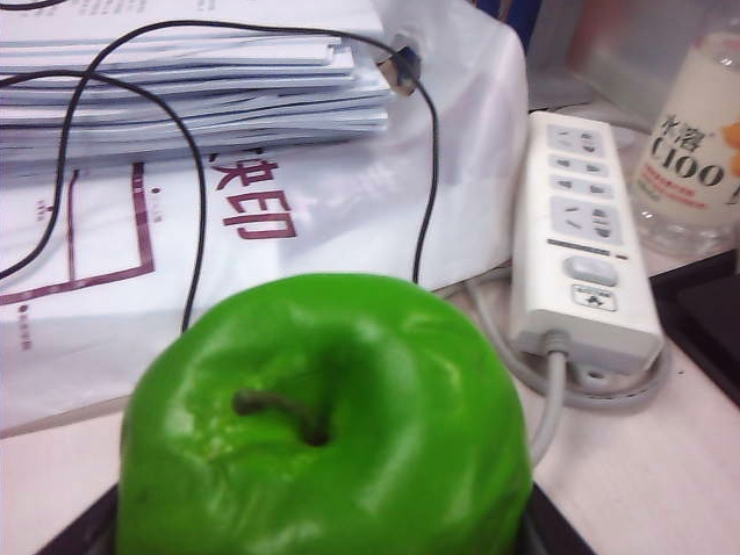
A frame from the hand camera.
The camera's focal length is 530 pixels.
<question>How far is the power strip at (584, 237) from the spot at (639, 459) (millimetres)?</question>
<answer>102 mm.</answer>
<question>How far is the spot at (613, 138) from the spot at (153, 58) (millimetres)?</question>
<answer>276 mm.</answer>
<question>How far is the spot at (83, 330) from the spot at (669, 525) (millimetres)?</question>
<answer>251 mm.</answer>
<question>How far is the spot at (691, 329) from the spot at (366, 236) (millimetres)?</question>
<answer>173 mm.</answer>
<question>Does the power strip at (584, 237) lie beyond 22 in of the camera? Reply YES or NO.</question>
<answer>NO.</answer>
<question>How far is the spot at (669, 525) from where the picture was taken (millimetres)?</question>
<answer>204 mm.</answer>
